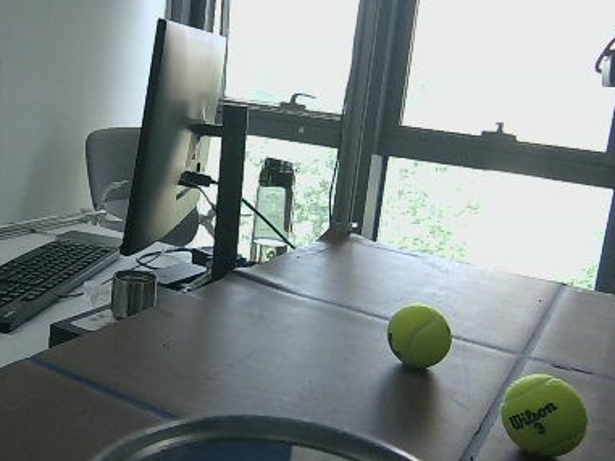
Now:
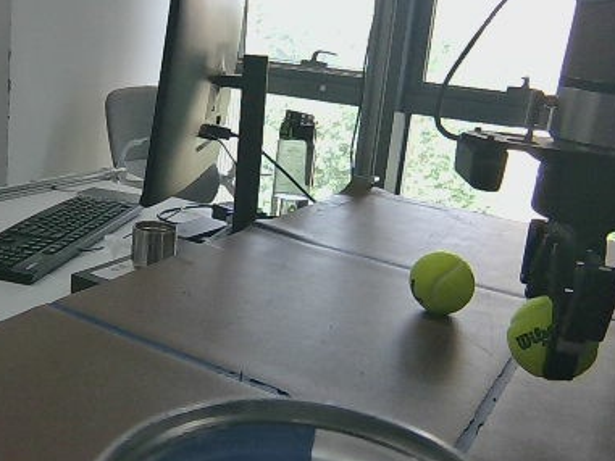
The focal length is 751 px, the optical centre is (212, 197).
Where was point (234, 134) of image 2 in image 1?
[214, 181]
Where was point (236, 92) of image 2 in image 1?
[216, 140]
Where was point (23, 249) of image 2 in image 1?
[1, 295]
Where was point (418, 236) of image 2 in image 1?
[395, 284]
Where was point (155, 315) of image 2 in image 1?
[135, 369]
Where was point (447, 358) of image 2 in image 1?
[424, 414]
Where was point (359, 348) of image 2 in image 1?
[337, 404]
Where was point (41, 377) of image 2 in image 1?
[19, 438]
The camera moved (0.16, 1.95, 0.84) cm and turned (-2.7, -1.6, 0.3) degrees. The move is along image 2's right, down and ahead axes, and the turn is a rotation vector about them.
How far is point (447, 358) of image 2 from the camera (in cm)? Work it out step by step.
Match in image 1: (424, 414)
Lens distortion: small
Corrected for the turn = (424, 414) rotated by (2.7, 1.6, -0.3) degrees = (445, 377)
Parallax in y = 377 - 358 = 19 px
Pixels from centre = 377 - 197 = 180 px
Depth = (focal length × move down - pixels from centre × move ahead) / parallax = (751 × 1.95 - 180 × 0.84) / 19 = (1464.45 - 151.2) / 19 = 1313.25 / 19 = 69.1 cm
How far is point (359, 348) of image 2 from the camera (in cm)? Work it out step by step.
Match in image 1: (337, 404)
Lens distortion: small
Corrected for the turn = (337, 404) rotated by (2.7, 1.6, -0.3) degrees = (358, 367)
Parallax in y = 367 - 348 = 19 px
Pixels from centre = 367 - 197 = 170 px
Depth = (focal length × move down - pixels from centre × move ahead) / parallax = (751 × 1.95 - 170 × 0.84) / 19 = (1464.45 - 142.8) / 19 = 1321.65 / 19 = 69.6 cm
